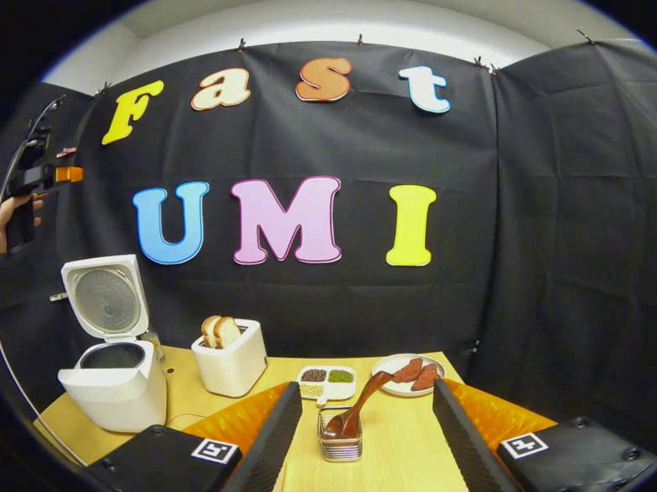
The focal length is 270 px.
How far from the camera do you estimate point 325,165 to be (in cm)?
83.1

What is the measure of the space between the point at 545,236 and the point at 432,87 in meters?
0.761

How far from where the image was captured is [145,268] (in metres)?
0.856

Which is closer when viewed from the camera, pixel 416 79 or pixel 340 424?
pixel 340 424

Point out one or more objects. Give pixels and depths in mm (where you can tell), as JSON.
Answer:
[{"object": "white toaster", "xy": [231, 358], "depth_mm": 539}, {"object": "white rice cooker", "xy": [112, 380]}, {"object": "plate", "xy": [387, 365], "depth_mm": 660}, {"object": "wire chopstick holder", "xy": [341, 444]}]

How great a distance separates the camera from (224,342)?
0.576 m

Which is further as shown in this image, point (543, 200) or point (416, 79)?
point (416, 79)

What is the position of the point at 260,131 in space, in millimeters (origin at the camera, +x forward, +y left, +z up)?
(825, 245, 452)

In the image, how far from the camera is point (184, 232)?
0.847 meters

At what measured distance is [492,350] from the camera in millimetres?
786

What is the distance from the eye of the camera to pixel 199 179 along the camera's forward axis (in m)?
0.836

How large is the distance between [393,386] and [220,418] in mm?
600

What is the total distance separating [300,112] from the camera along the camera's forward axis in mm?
819

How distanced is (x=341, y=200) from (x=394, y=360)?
57.7 centimetres

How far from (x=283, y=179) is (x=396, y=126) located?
0.442 metres

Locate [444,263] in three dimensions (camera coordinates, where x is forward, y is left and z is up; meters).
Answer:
(0.845, -0.394, -0.066)

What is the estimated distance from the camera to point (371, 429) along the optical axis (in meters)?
0.421
